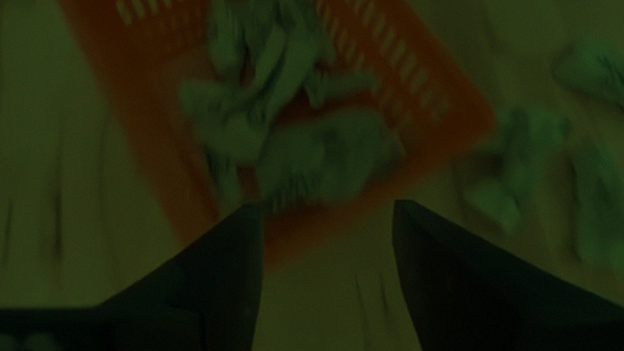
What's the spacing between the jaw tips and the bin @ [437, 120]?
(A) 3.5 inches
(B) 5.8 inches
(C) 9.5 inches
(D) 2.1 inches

A

